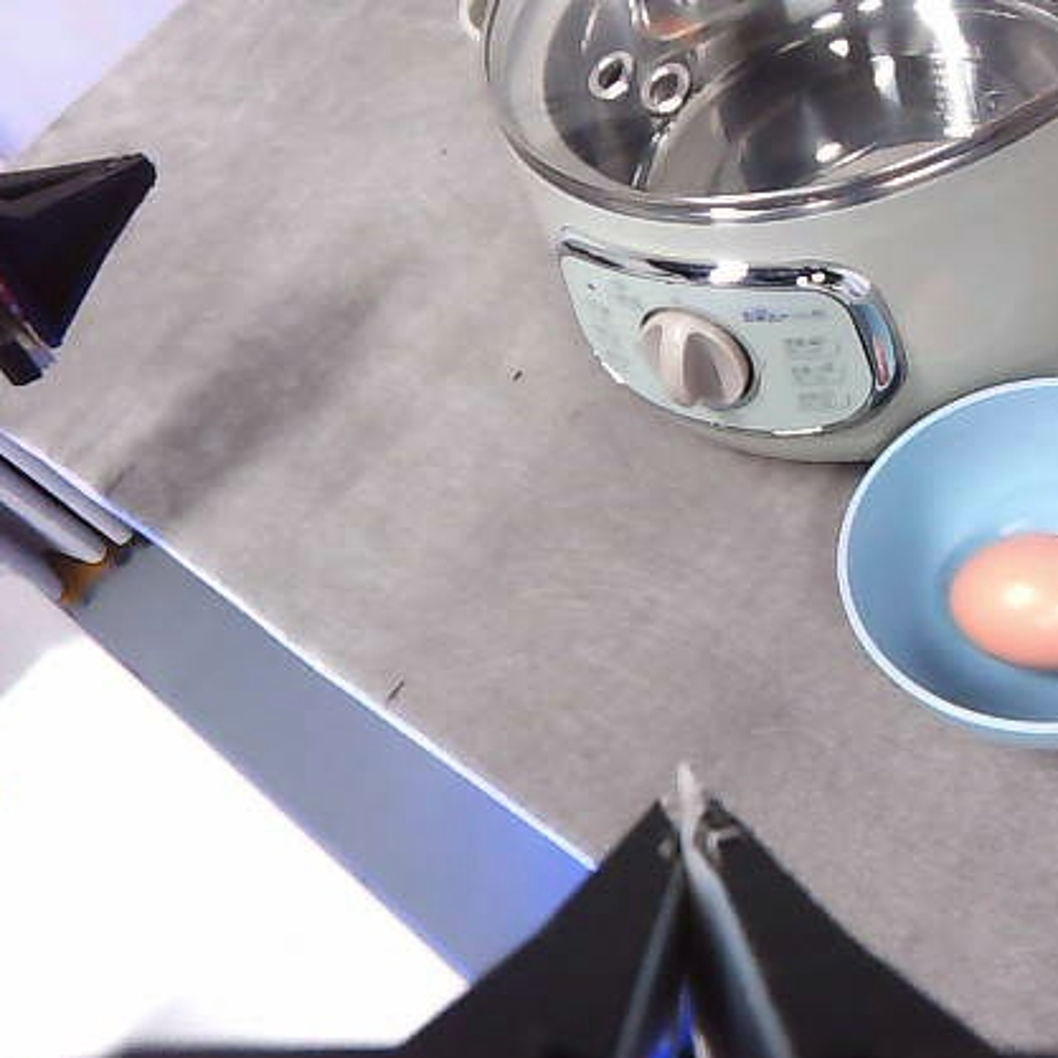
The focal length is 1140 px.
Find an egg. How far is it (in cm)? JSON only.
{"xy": [1049, 602], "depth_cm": 34.5}
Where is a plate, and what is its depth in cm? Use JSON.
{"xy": [924, 508], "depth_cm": 38.1}
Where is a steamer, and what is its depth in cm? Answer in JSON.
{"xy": [874, 214], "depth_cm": 31.5}
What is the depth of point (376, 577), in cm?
48.2
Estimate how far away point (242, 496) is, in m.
0.531
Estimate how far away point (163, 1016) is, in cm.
41.8
